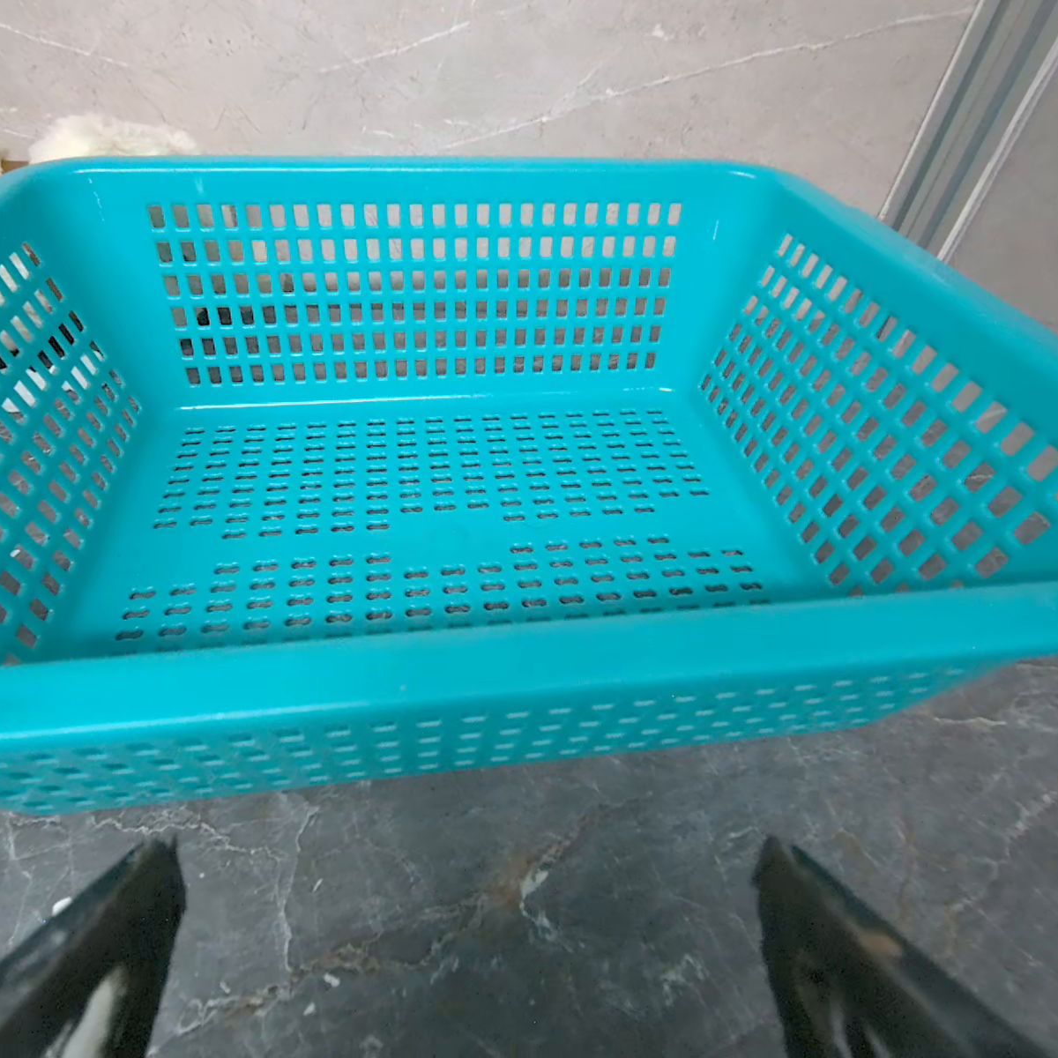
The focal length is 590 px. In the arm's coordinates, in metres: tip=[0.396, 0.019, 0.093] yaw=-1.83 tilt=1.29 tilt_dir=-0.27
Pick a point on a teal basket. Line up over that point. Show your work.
Teal basket: pixel (485, 681)
Going straight down, the gripper lands at: (465, 995)
Gap right in the picture: about 0.000 m
Gap up in the picture: about 0.020 m
Picture right, in the arm's axes = (cos(yaw), sin(yaw)) = (cos(-1.83), sin(-1.83)) = (-0.256, -0.967)
Picture up, in the arm's axes = (-sin(yaw), cos(yaw)) = (0.967, -0.256)
Move = gap right * picture right + gap up * picture up = 0.000 * (-0.256, -0.967) + 0.020 * (0.967, -0.256) = (0.019, -0.005) m
New position = tip + move = (0.396, 0.019) + (0.019, -0.005) = (0.415, 0.014) m
Length of the move = sqrt(0.019^2 + (-0.005)^2) = 0.01965 m
Lined up to begin with (within 0.02 m)? 0.01965 < 0.02, so yes
